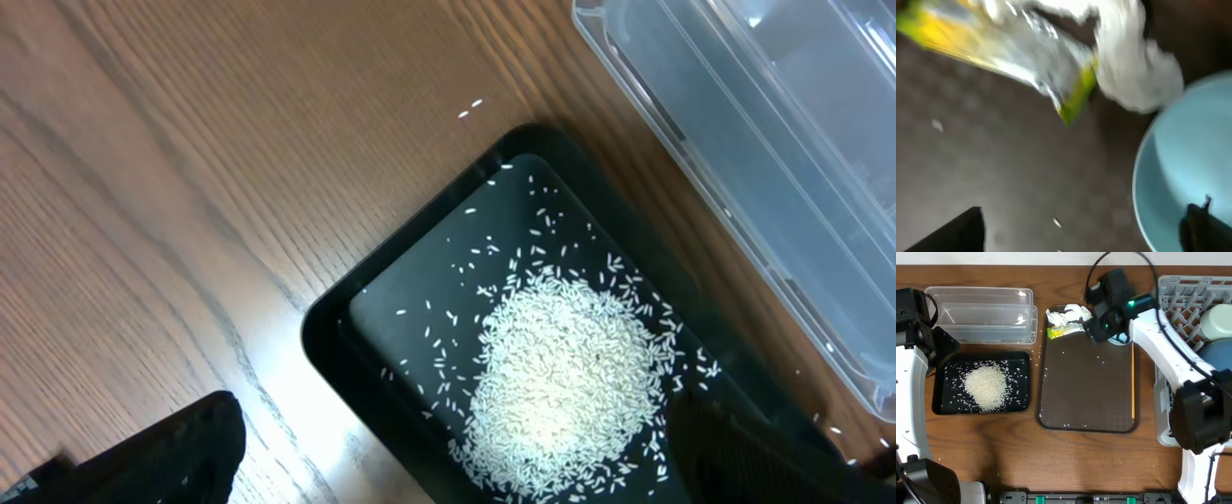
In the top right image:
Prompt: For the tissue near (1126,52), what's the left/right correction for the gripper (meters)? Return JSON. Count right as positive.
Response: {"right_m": 0.03}

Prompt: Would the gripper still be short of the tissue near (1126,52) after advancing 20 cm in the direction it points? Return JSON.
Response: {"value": false}

